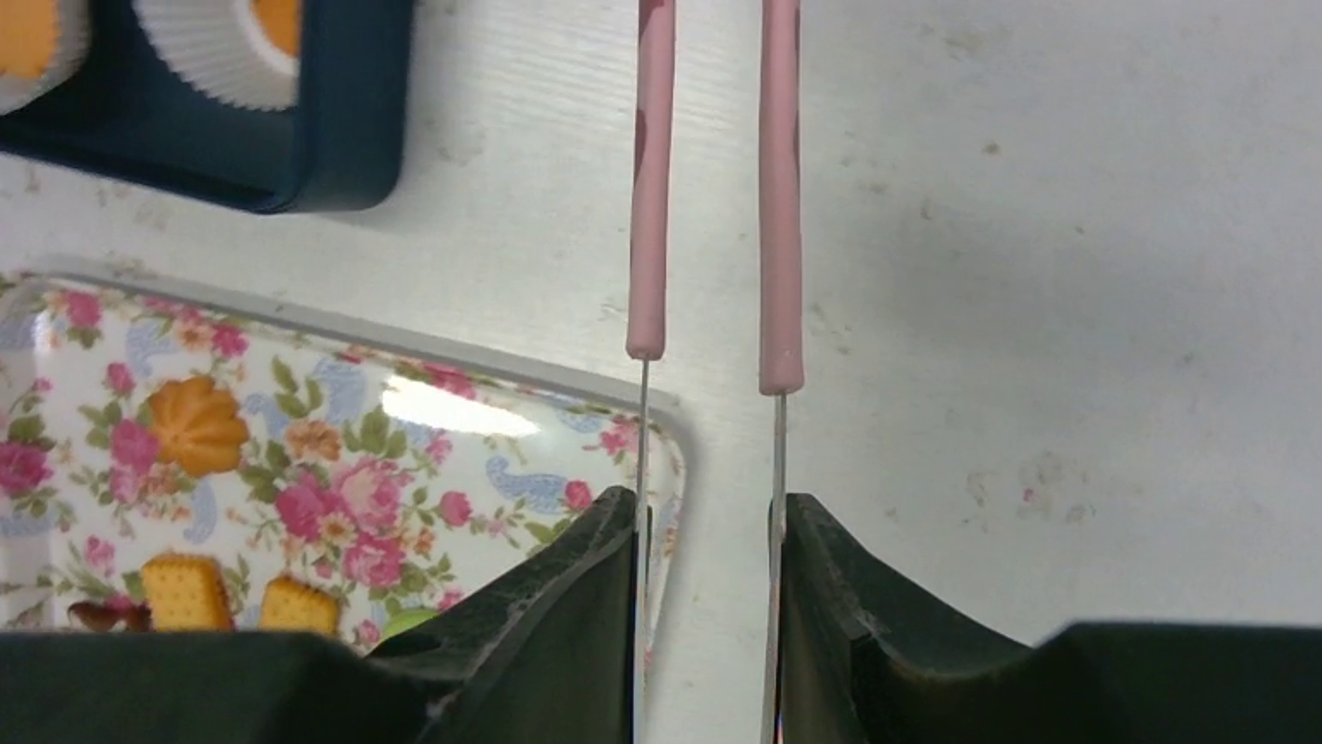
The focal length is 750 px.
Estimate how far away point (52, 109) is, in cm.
28.6
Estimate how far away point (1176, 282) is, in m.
0.266
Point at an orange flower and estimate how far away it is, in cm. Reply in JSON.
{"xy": [200, 430], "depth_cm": 30.5}
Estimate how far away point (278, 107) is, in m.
0.267
